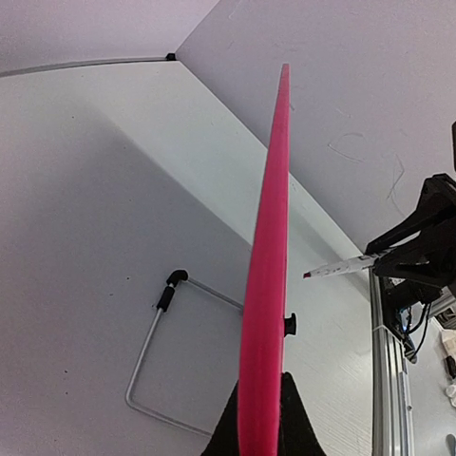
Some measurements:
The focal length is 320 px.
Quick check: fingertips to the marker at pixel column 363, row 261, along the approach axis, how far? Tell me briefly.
Something like 132 mm.
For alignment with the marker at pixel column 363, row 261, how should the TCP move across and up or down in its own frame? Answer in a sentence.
Go 73 mm right and 35 mm down.
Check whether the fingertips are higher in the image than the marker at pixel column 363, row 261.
No.
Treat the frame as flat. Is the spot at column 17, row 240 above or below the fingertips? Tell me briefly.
In the frame, the spot at column 17, row 240 is above the fingertips.
